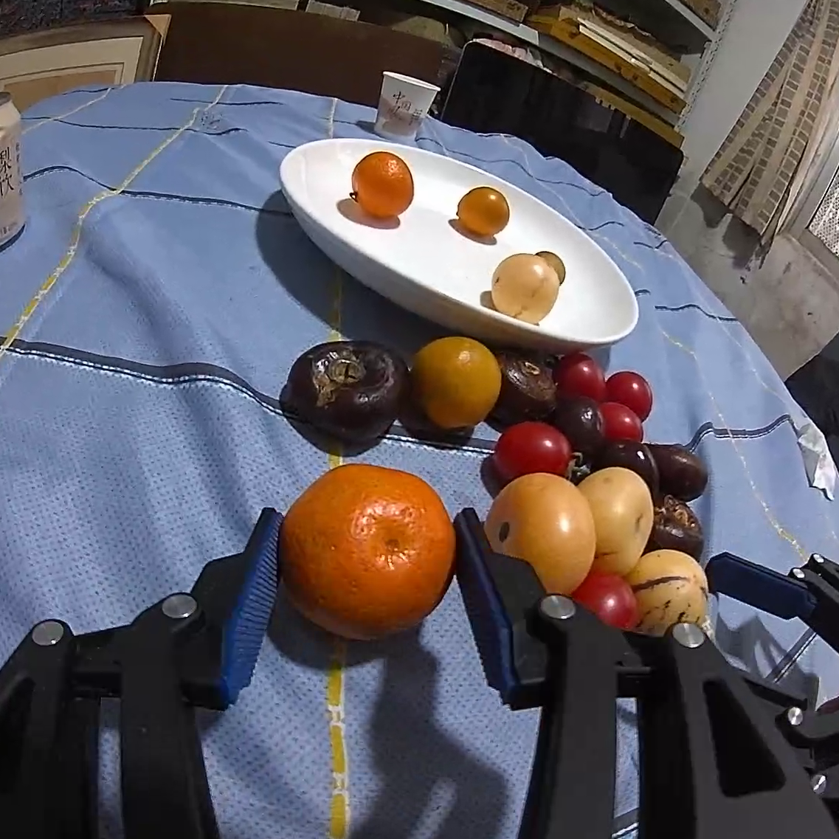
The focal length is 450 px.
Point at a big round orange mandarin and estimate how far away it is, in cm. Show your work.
Pixel: (367, 540)
Edges: (280, 551), (454, 551)
Size in pixels = 454 - 280 = 174 px
Real size ≈ 4.2 cm
Depth = focal length × real size / size in pixels = 450 × 4.2 / 174 = 10.9 cm
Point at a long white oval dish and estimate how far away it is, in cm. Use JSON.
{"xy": [416, 257], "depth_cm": 26.6}
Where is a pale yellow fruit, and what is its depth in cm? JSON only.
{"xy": [617, 494], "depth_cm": 14.2}
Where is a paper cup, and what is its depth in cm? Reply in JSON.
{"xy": [404, 104], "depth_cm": 45.1}
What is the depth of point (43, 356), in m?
0.15
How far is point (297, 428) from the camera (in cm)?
16.6
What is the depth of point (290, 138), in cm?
40.0
